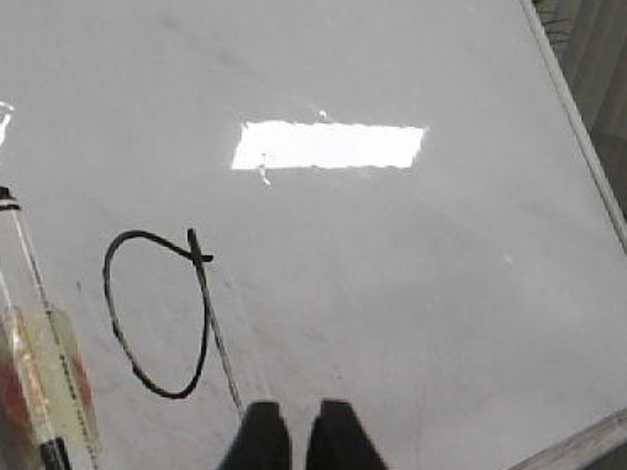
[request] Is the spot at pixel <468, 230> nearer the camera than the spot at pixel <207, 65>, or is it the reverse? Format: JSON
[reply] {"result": "spot at pixel <207, 65>"}
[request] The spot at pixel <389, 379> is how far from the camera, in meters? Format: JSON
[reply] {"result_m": 0.387}
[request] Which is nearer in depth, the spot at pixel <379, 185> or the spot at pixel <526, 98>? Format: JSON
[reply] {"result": "spot at pixel <379, 185>"}
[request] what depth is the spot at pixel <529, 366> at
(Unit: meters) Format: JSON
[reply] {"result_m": 0.485}
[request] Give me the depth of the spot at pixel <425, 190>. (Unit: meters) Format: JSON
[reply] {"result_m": 0.474}
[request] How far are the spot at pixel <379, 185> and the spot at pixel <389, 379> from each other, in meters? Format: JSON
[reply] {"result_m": 0.108}
